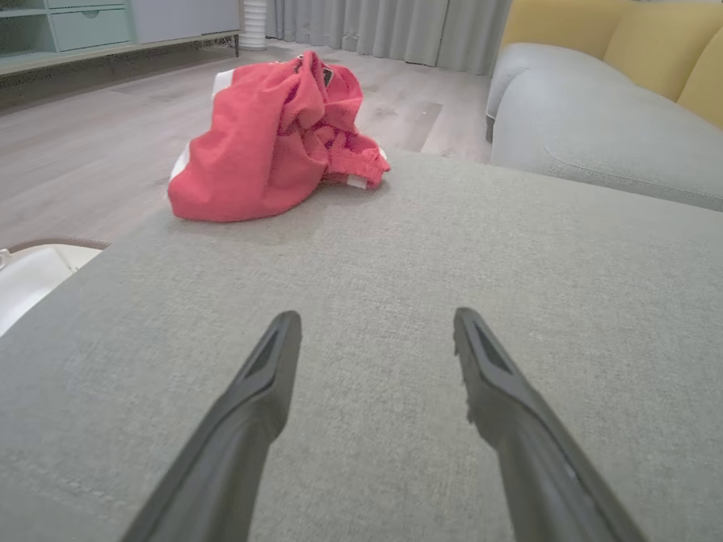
Question: Estimate how far pixel (678,525) lies from pixel (14,453) in the physical scene.
1: 18.5 inches 2: 28.2 inches 3: 12.2 inches 4: 8.0 inches
Answer: 3

Question: Estimate how far pixel (220,307) lies from pixel (227,504) in the physical scene.
1: 34.0 inches 2: 7.7 inches 3: 3.7 inches 4: 16.2 inches
Answer: 2

Question: Estimate how far pixel (520,503) lies from pixel (124,390) in the physical scene.
1: 2.1 inches 2: 4.1 inches 3: 1.1 inches 4: 8.0 inches
Answer: 4

Question: What's the distance to pixel (124,390) from the camera position?
1: 29.9 inches 2: 15.4 inches 3: 58.0 inches 4: 8.0 inches
Answer: 4

Question: If I'm looking through this camera, how far away is pixel (618,212)?
1: 15.1 inches 2: 30.8 inches 3: 21.6 inches
Answer: 1

